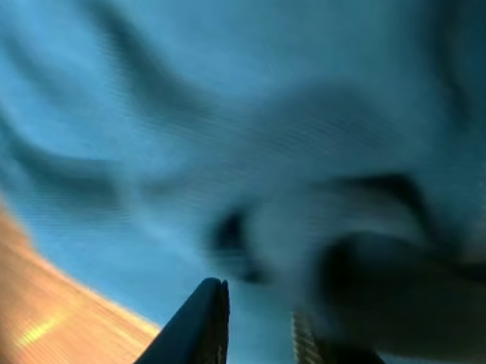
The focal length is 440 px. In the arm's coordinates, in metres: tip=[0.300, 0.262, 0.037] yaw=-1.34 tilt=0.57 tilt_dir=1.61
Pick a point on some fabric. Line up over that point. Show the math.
Fabric: at (336, 103)
Spot straight below the gripper: (334, 223)
Error right in the picture ≈ -0.004 m
Error up in the picture ≈ 0.034 m
Picture right, in the arm's axes = (cos(yaw), sin(yaw)) = (cos(-1.34), sin(-1.34)) = (0.229, -0.973)
Picture up, in the arm's axes = (-sin(yaw), cos(yaw)) = (0.973, 0.229)
Move = error right × picture right + error up × picture up = -0.004 × (0.229, -0.973) + 0.034 × (0.973, 0.229) = (0.032, 0.012) m
Goal = tip + move = (0.300, 0.262) + (0.032, 0.012) = (0.332, 0.274) m
Length of the move = √(0.032² + 0.012²) = 0.034 m
Lined up before moving (within 0.02 m)? 0.034 ≥ 0.02, so no
